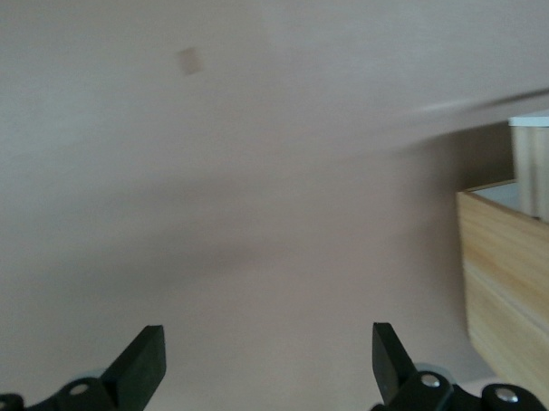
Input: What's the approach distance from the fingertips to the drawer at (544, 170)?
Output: Close to 19 cm.
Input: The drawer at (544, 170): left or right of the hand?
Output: Right, I think.
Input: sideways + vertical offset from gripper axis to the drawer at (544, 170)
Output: You'd move 26 cm right and 7 cm up.
